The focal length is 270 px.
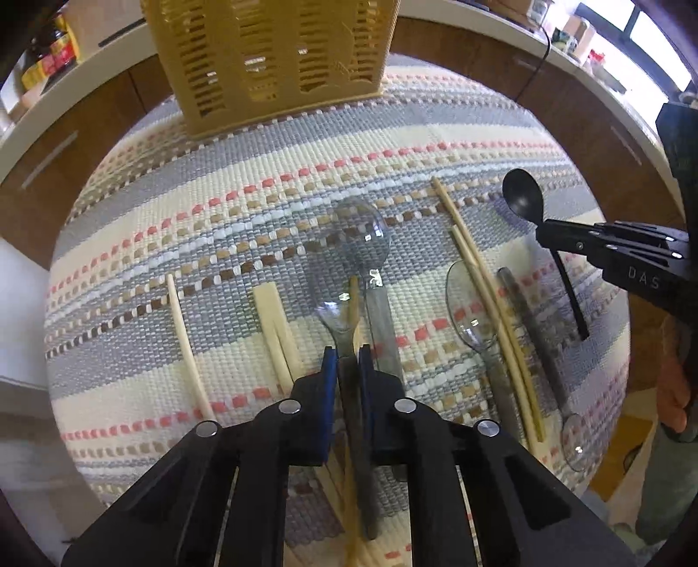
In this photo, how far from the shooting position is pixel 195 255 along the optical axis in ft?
0.478

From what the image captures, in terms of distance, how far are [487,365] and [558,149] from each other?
0.304 meters

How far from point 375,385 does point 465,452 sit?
0.041 metres

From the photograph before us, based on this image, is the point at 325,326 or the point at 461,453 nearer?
the point at 461,453

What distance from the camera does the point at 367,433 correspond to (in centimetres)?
7.4

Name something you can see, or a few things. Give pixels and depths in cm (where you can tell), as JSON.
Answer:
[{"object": "striped mat", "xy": [130, 271], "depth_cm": 13.8}, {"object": "clear spoon", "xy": [338, 318]}]

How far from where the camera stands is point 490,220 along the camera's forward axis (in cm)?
17.3

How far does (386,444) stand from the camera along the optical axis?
0.068 metres

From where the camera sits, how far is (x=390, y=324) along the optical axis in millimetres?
142

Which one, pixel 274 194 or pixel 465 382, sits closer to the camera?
pixel 465 382

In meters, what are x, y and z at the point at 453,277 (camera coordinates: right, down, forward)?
(0.063, -0.007, 0.155)

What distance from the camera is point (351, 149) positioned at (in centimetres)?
18.1

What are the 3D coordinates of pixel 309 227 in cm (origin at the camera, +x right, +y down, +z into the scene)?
(-2.3, -3.7, 15.6)

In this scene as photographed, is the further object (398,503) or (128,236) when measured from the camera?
(128,236)

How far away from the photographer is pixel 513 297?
0.154 m

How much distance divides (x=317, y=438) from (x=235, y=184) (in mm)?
165

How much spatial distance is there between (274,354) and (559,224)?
20.1 cm

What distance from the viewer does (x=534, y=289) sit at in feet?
0.519
